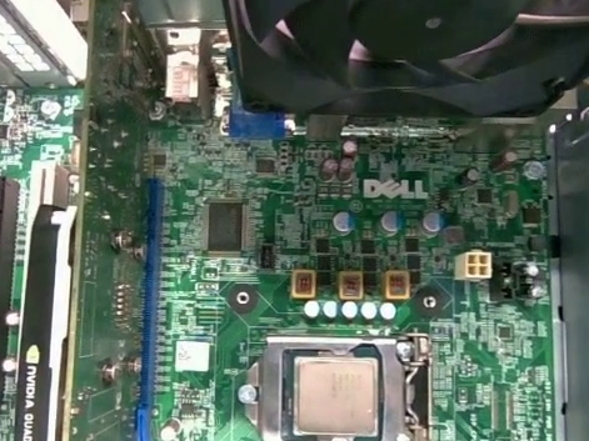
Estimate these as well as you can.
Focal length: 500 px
### Looking at the picture, what's the actual width of the cpu?
Around 32 mm.

### From the green motherboard near column 249, row 294, how far is the cpu near column 337, row 396?
Around 53 mm.

### depth of the black graphics card
Around 129 mm.

### The cpu or the big black fan: which one is nearer the camera?
The big black fan.

